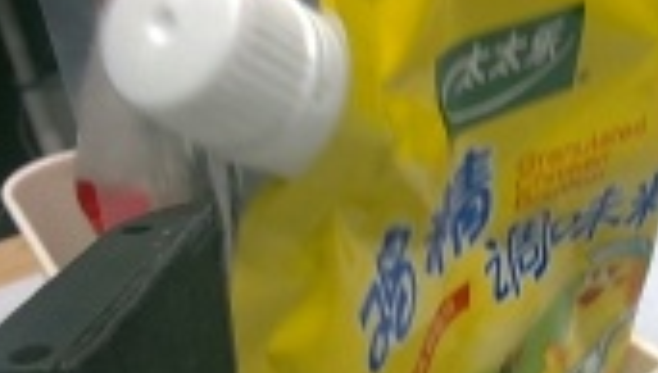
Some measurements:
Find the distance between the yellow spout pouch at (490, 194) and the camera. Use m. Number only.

0.164

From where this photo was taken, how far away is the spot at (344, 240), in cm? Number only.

13.1

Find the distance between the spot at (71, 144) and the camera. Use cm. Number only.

178.5

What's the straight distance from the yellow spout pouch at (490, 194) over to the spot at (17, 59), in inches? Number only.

66.4

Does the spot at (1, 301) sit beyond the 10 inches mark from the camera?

yes

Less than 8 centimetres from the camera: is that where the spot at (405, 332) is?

no

